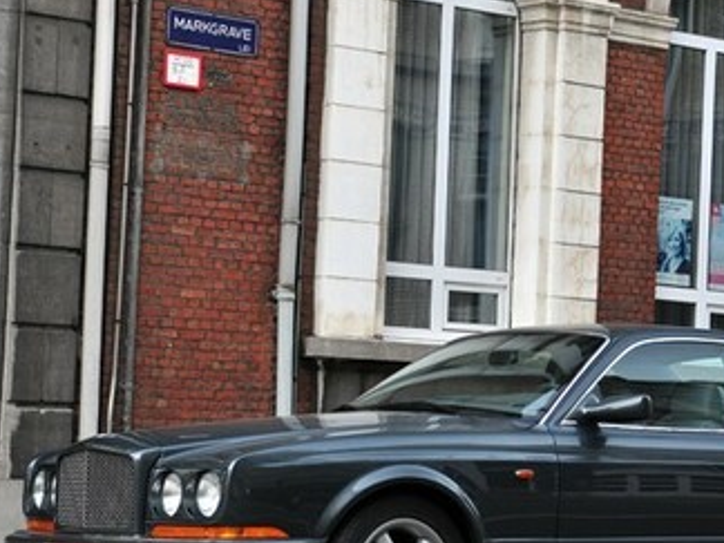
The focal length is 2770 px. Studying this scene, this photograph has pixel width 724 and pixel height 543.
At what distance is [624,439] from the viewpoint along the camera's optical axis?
12503mm

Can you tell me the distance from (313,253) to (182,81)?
155cm

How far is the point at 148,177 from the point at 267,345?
1395 mm

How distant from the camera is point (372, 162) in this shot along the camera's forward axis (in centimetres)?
1829

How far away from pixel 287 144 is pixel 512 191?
2.34m

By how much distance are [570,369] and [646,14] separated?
25.4ft

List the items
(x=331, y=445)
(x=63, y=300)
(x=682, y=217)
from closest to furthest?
(x=331, y=445) → (x=63, y=300) → (x=682, y=217)

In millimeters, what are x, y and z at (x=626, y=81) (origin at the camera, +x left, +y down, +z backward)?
(-1909, -1370, -19946)

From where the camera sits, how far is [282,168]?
58.6 feet

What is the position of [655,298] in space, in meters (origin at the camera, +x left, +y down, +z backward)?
(-2.15, 0.20, -20.28)

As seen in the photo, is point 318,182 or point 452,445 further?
point 318,182

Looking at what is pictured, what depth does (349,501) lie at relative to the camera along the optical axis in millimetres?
11461

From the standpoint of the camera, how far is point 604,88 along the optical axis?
64.6ft

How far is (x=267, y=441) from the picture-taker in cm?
1169

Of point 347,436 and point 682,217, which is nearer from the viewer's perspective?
point 347,436

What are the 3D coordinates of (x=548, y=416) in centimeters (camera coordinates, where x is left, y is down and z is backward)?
(-83, 65, -1236)

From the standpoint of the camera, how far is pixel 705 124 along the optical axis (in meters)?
20.9

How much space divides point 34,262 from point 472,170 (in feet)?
13.1

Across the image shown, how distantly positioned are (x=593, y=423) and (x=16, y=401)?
16.9 ft

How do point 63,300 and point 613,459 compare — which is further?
point 63,300

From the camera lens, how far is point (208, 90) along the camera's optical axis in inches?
690

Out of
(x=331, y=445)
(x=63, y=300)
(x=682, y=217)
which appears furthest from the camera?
(x=682, y=217)

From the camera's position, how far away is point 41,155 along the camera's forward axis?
1666cm
